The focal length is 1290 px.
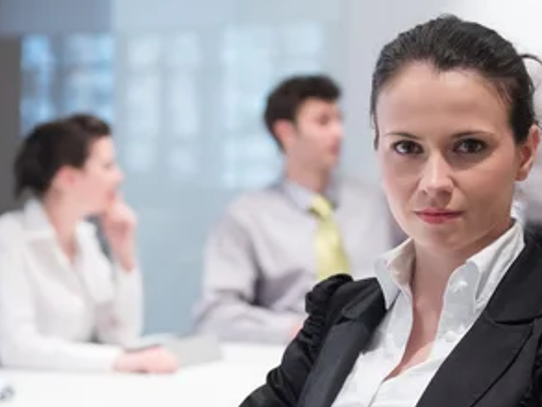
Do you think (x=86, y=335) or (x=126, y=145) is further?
(x=126, y=145)

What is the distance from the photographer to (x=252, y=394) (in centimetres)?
162

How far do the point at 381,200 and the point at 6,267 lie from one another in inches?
53.7

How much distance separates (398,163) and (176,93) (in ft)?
14.4

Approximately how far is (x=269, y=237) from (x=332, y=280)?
8.10 feet

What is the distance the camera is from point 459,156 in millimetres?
1455

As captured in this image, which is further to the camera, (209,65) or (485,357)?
(209,65)

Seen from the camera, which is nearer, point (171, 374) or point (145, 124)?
point (171, 374)

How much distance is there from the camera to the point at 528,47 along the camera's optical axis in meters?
4.71

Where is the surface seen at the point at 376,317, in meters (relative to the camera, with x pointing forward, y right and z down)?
(1.57, 0.13, 0.14)

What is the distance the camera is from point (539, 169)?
4.55 m

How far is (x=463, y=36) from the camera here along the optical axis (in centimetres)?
146

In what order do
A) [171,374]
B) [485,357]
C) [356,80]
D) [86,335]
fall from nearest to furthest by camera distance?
[485,357] → [171,374] → [86,335] → [356,80]

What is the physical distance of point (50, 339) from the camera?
129 inches

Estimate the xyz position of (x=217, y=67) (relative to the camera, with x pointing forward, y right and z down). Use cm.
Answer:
(572, -24, -60)

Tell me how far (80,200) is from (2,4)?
2458 mm

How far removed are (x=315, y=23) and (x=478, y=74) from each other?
4081mm

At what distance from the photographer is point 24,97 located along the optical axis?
599cm

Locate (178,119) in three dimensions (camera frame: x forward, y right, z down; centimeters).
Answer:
(581, -42, -38)

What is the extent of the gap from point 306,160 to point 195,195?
1.53 metres

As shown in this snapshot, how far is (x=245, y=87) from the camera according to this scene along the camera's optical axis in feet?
18.7

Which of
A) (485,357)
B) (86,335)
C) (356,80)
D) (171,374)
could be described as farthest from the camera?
(356,80)

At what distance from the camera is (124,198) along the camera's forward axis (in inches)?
231
